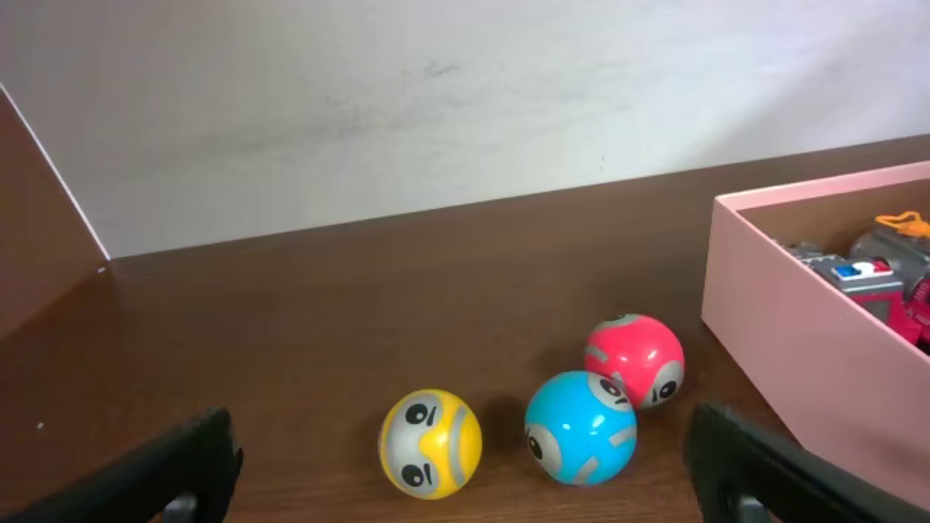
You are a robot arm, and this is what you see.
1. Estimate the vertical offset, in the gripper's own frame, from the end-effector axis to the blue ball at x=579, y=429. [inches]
4.1 inches down
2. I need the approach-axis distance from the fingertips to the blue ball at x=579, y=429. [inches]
4.0 inches
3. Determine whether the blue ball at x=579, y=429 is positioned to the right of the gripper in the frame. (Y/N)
Y
